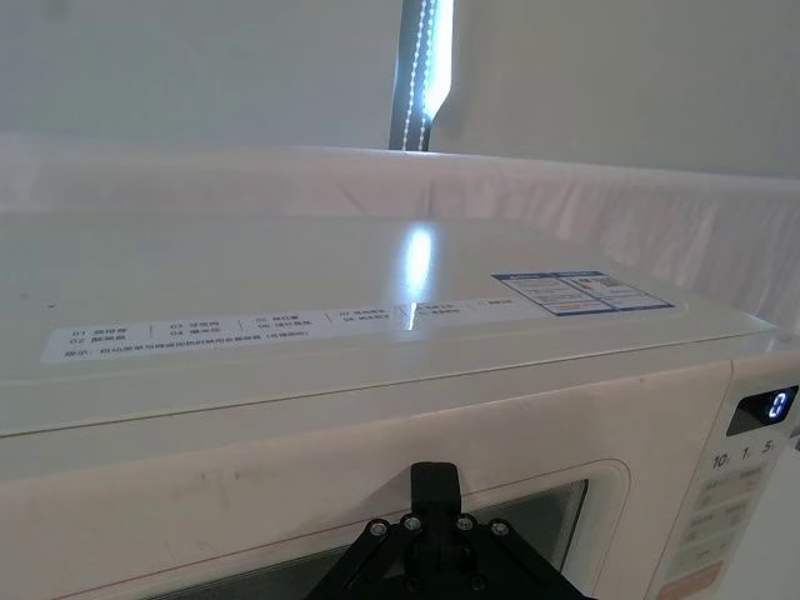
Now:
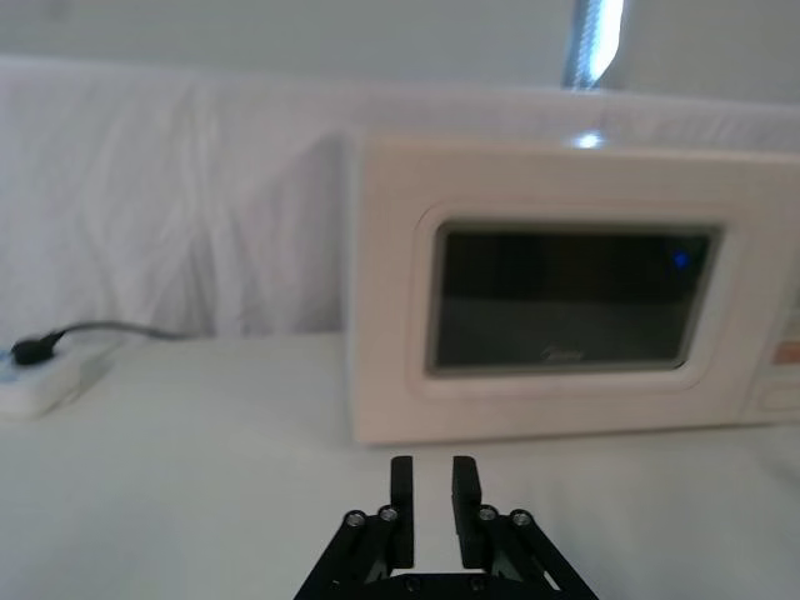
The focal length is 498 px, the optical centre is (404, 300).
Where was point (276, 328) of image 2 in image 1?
out of view
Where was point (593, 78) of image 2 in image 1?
[427, 116]
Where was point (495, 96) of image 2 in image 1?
[279, 163]
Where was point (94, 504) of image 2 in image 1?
out of view
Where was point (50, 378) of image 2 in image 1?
out of view
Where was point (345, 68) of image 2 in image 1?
[73, 91]
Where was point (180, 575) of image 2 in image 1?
out of view
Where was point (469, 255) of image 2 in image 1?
out of view
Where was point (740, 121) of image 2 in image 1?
[587, 189]
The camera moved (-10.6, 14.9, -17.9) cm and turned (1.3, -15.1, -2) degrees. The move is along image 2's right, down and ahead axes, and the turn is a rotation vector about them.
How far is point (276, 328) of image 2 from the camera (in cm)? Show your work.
Same point in image 1: out of view, so can't triangulate
Depth ~ 67.5 cm
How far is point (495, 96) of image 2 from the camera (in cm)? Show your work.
Same point in image 1: (279, 163)
Lens distortion: small
Without the rotation = (279, 163) rotated by (-1.3, 15.1, 2) degrees = (418, 177)
Parallax in y = 177 - 96 = 81 px
Pixels from centre = 177 - 300 = -123 px
Depth = (focal length * move down - pixels from centre * move ahead) / parallax = (498 * 14.9 - (-123) * (-17.9)) / 81 = (7420.2 - 2201.7) / 81 = 5218.5 / 81 = 64.4 cm
